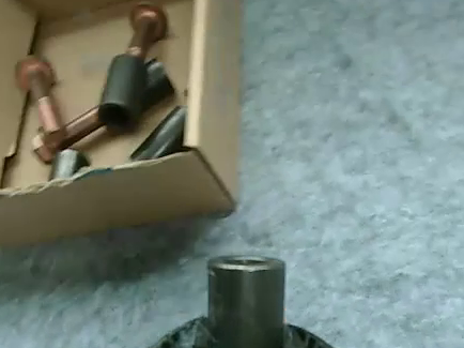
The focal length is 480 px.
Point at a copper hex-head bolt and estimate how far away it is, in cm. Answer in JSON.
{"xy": [148, 17], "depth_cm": 25.9}
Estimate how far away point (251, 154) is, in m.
0.228
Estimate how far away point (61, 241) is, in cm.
23.9
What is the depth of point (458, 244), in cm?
18.6
